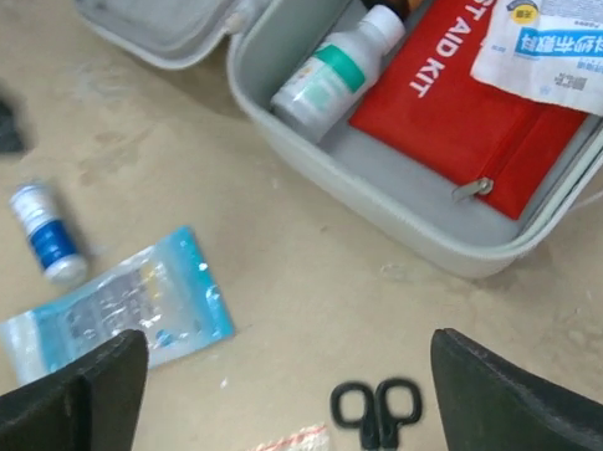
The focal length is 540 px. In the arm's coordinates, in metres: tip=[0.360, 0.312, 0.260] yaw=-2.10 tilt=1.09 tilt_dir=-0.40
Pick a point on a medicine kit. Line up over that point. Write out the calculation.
Medicine kit: at (165, 16)
Going straight down, the gripper lands at: (375, 363)
Gap right in the image ≈ -0.128 m
Gap up in the image ≈ 0.235 m
Image right, in the arm's axes = (cos(yaw), sin(yaw)) = (cos(-2.10), sin(-2.10)) = (-0.505, -0.863)
Image up, in the arm's axes = (-sin(yaw), cos(yaw)) = (0.863, -0.505)
Move = gap right * image right + gap up * image up = -0.128 * (-0.505, -0.863) + 0.235 * (0.863, -0.505) = (0.267, -0.008) m
New position = tip + move = (0.360, 0.312) + (0.267, -0.008) = (0.627, 0.304) m
Length of the move = sqrt(0.267^2 + (-0.008)^2) = 0.267 m
Lined up before moving (within 0.02 m)? 0.267 >= 0.02, so no
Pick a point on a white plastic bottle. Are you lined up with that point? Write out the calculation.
White plastic bottle: at (337, 75)
Going straight down, the gripper lands at: (375, 363)
Gap right in the image ≈ -0.014 m
Gap up in the image ≈ 0.190 m
Image right, in the arm's axes = (cos(yaw), sin(yaw)) = (cos(-2.10), sin(-2.10)) = (-0.505, -0.863)
Image up, in the arm's axes = (-sin(yaw), cos(yaw)) = (0.863, -0.505)
Move = gap right * image right + gap up * image up = -0.014 * (-0.505, -0.863) + 0.190 * (0.863, -0.505) = (0.171, -0.084) m
New position = tip + move = (0.360, 0.312) + (0.171, -0.084) = (0.531, 0.228) m
Length of the move = sqrt(0.171^2 + (-0.084)^2) = 0.191 m
Lined up (within 0.02 m)? 0.191 >= 0.02, so no
